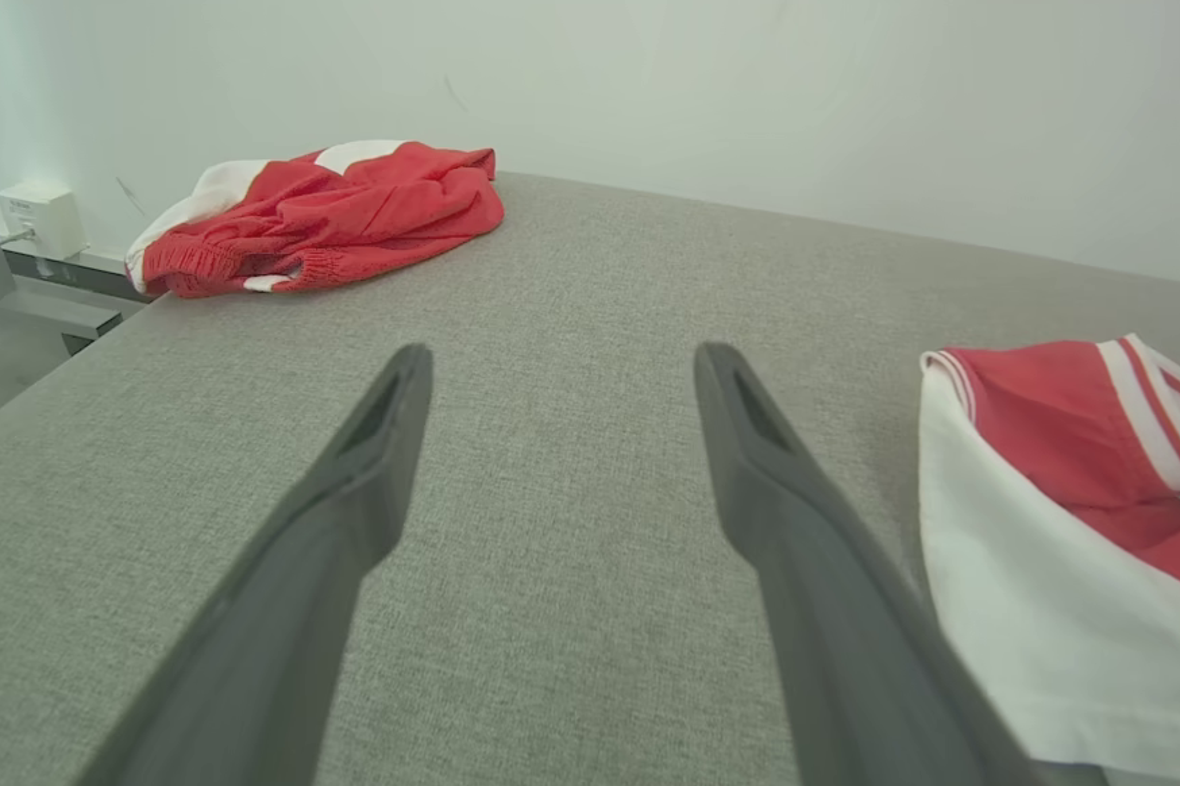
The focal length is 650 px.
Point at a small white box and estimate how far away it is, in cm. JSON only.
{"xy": [35, 204], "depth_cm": 81.0}
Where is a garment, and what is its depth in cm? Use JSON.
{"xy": [317, 220], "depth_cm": 33.7}
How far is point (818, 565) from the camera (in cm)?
6.7
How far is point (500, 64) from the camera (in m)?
0.649
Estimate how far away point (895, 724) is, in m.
0.054
